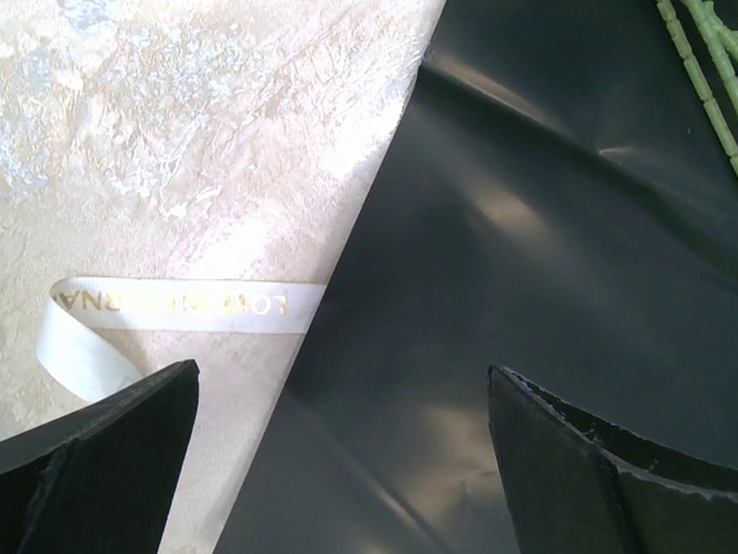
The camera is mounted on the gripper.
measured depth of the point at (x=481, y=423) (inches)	9.8
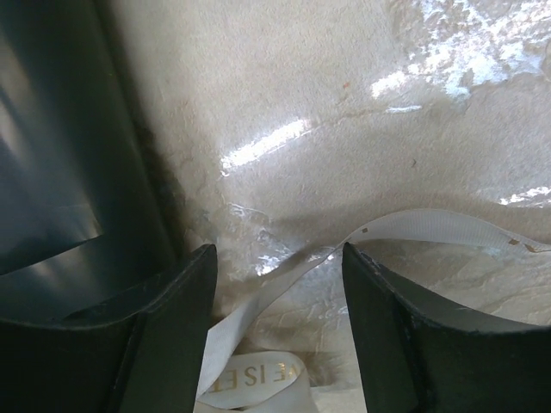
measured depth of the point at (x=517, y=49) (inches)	4.5
